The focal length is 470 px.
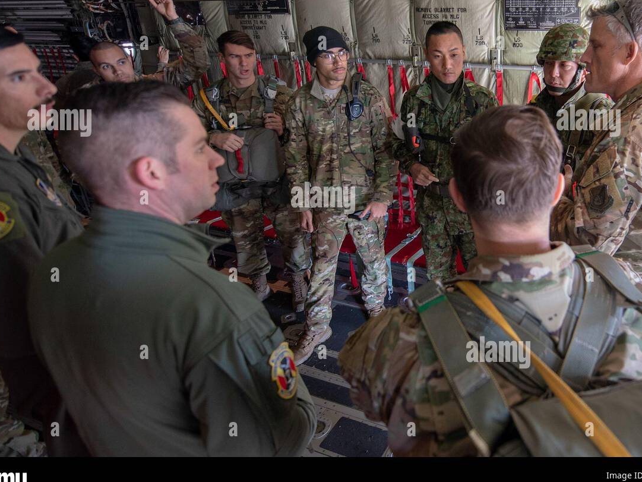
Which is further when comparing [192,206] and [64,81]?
[64,81]

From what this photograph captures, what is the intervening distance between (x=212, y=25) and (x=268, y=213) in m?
3.34

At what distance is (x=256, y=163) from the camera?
3936 mm

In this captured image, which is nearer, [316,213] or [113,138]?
[113,138]

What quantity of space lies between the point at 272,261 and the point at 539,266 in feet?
13.6

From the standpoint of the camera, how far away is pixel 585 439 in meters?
0.95

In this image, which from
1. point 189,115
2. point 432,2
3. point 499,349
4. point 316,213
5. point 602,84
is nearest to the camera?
point 499,349

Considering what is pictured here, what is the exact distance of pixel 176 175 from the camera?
1.35 m

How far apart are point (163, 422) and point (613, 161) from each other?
2112 mm

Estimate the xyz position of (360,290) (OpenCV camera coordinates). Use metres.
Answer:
(0.38, 0.47, 4.54)

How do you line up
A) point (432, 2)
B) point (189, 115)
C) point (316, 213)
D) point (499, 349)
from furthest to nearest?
point (432, 2) → point (316, 213) → point (189, 115) → point (499, 349)

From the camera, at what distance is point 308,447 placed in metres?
2.99

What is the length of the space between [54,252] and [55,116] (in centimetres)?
124

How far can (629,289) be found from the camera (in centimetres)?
125

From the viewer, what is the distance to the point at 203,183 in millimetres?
1416

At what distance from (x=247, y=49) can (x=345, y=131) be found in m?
1.08

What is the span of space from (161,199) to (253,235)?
10.2ft

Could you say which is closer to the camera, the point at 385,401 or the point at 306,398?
the point at 385,401

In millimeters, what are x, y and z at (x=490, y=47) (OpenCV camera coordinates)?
(1658, -1886, 4508)

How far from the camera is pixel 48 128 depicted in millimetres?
2647

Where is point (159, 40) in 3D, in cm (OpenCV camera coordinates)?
(-242, -301, 694)

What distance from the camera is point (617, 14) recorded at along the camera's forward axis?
219 centimetres

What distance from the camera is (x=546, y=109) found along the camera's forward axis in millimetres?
3240
